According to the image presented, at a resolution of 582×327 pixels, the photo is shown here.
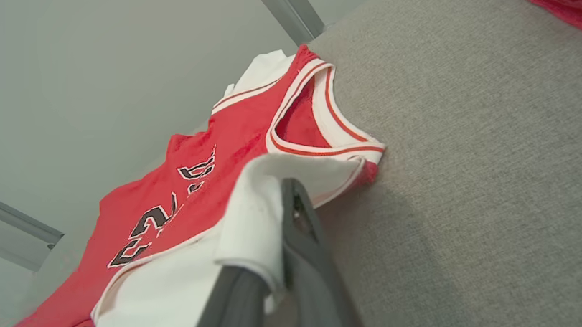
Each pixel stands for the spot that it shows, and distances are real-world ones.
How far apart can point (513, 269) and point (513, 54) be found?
141 mm

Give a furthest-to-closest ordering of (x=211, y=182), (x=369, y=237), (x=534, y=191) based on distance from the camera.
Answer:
1. (x=211, y=182)
2. (x=369, y=237)
3. (x=534, y=191)

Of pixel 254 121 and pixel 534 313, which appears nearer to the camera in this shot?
pixel 534 313

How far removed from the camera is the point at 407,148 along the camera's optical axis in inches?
9.39

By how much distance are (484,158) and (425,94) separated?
0.235 feet

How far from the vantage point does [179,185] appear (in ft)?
1.290

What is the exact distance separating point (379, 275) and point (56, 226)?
1.175 m

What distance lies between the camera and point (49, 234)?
105.4cm

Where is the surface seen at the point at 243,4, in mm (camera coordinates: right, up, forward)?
(-96, 321, 704)

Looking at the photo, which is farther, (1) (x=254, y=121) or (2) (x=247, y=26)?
(2) (x=247, y=26)

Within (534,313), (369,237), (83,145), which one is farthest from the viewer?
(83,145)

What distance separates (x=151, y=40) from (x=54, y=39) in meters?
0.205

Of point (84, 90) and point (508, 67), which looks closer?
point (508, 67)

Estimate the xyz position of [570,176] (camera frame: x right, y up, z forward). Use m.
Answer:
(0.134, -0.006, 0.175)

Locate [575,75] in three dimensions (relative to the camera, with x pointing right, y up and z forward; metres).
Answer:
(0.157, 0.049, 0.200)

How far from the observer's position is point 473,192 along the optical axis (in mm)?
198

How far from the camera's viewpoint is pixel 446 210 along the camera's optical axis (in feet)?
0.660

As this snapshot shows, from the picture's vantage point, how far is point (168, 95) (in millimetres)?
812

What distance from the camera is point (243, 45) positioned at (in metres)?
0.756

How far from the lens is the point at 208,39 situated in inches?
29.13

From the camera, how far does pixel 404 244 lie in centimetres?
20.4

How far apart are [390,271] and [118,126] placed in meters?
0.828

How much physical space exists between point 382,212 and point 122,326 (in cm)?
15.5
